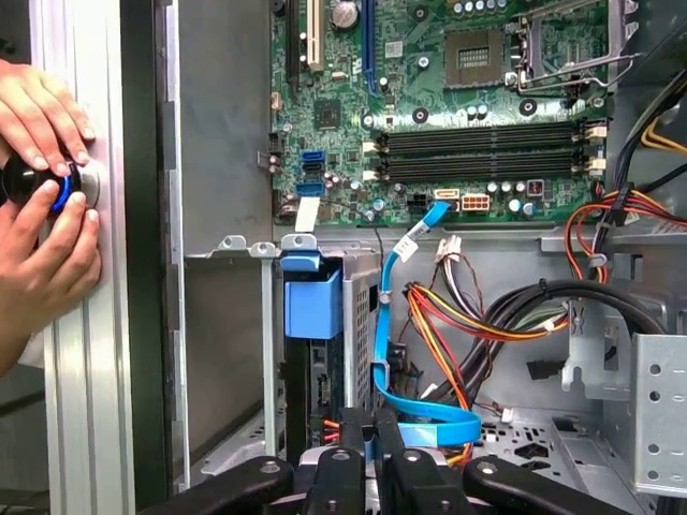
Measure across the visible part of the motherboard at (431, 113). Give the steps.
True span ≈ 24.6 cm
Edges: (272, 113), (608, 113)
Span in pixels = 608 - 272 = 336 px
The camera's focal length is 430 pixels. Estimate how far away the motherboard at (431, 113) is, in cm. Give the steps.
Distance = focal length · true span / span in pixels = 430 · 24.6 / 336 = 31.5 cm
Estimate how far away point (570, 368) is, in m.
0.259
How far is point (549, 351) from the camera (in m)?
0.315
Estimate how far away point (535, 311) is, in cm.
30.2
